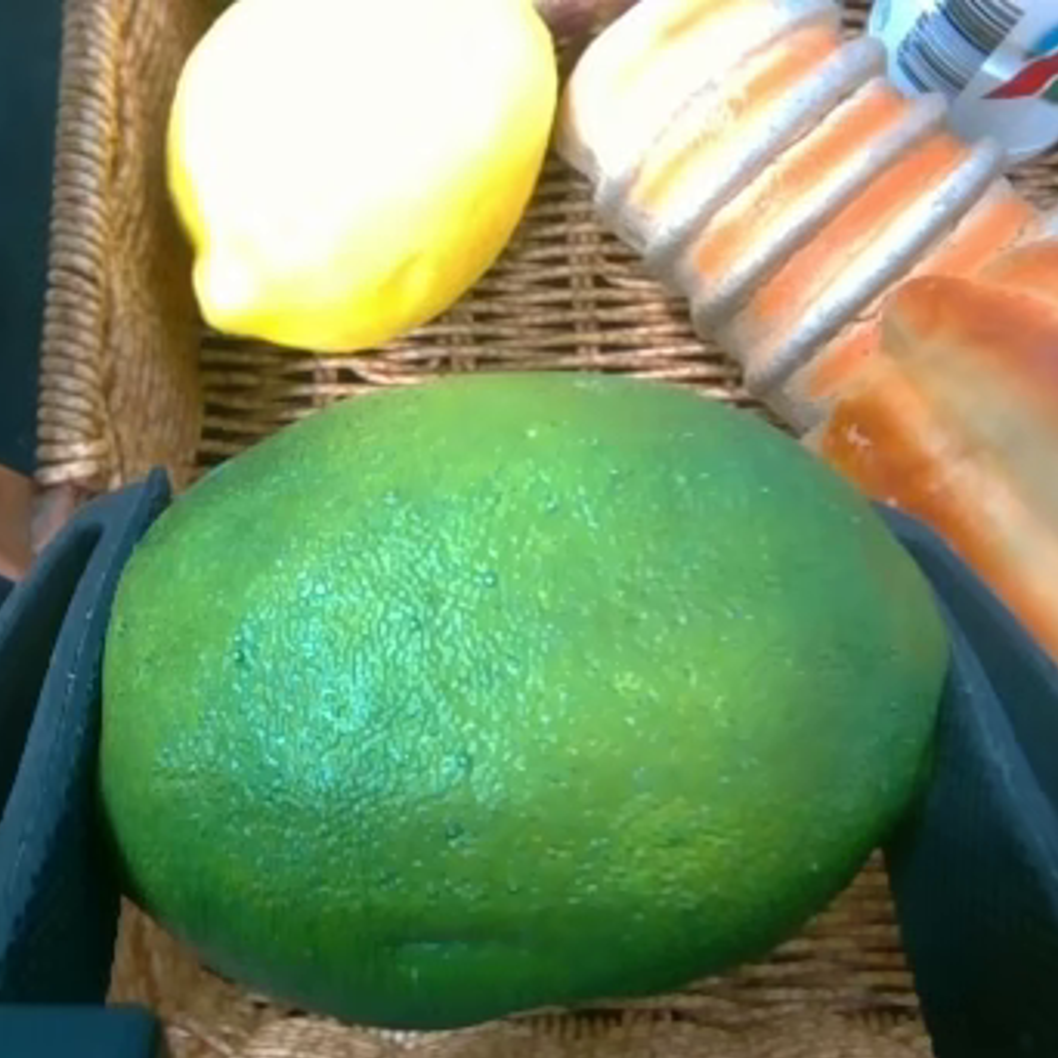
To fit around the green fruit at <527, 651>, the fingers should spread 7.4 cm.
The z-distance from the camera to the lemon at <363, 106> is 16.8 cm.
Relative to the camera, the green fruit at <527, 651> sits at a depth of 7.8 cm.
